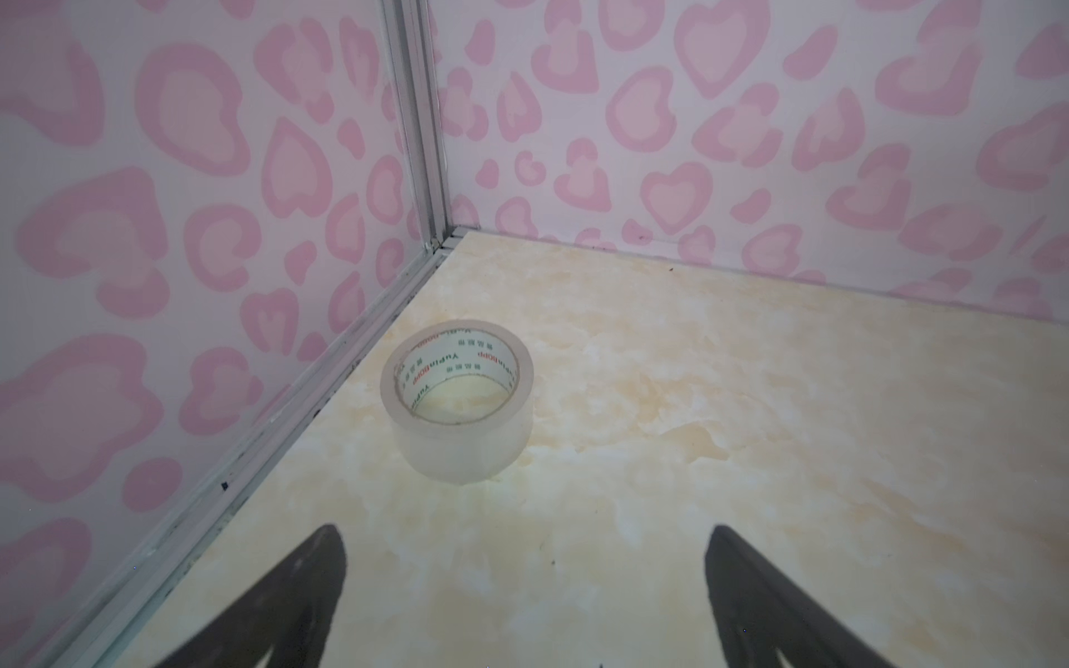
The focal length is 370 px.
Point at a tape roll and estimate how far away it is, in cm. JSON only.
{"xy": [458, 453], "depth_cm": 21.6}
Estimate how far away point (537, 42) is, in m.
0.370
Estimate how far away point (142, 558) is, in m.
0.245
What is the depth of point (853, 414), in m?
0.271
